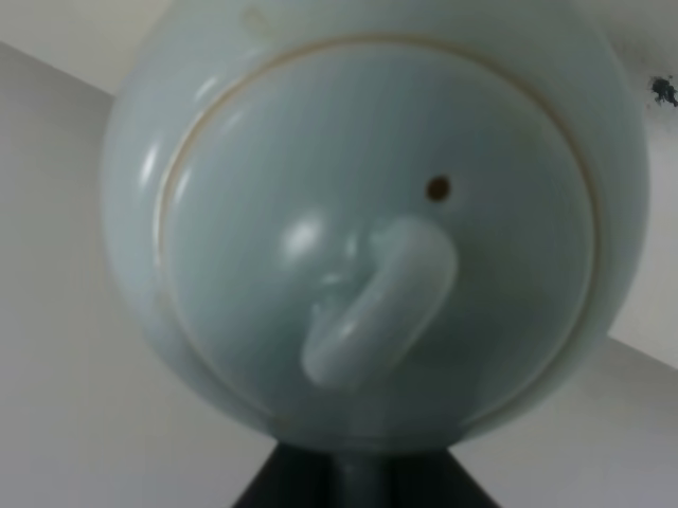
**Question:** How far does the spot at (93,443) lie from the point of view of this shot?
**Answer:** 0.393m

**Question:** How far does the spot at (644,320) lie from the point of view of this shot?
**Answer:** 0.340m

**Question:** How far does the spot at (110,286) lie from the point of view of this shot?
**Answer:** 0.416m

